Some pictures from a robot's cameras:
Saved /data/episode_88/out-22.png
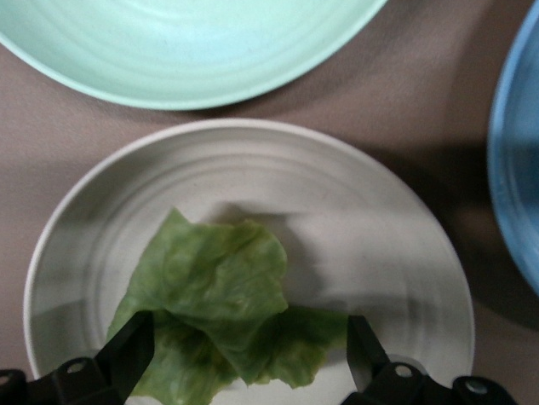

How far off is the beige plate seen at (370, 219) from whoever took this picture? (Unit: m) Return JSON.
{"value_m": 0.140}
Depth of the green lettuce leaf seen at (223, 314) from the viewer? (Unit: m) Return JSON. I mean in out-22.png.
{"value_m": 0.131}
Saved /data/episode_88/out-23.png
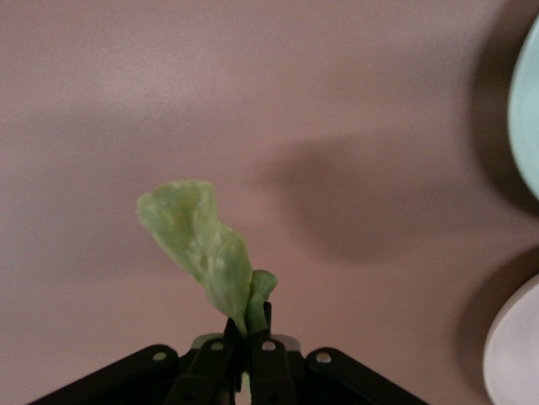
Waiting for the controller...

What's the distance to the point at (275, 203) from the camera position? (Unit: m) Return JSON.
{"value_m": 0.262}
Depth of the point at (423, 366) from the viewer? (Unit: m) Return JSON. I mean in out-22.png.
{"value_m": 0.149}
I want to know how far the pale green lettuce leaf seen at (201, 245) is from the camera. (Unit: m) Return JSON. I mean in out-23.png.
{"value_m": 0.140}
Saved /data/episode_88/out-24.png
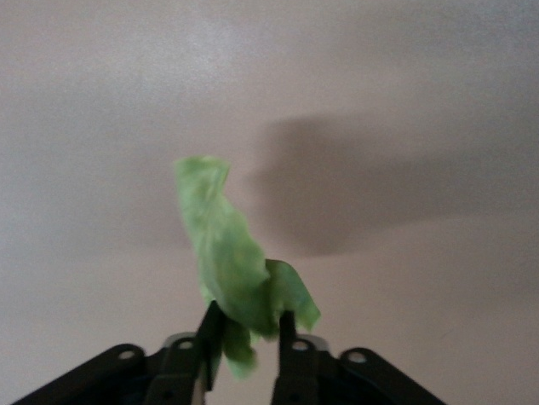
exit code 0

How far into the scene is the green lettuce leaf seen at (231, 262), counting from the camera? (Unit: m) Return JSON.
{"value_m": 0.153}
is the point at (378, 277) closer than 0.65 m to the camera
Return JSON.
{"value": true}
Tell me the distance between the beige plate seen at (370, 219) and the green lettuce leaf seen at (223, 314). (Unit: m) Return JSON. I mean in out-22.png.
{"value_m": 0.073}
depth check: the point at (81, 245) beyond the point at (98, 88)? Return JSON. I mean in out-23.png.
{"value": true}
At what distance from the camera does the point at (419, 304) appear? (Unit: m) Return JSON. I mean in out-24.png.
{"value_m": 0.284}
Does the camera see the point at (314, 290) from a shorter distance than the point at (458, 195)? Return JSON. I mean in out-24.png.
{"value": false}
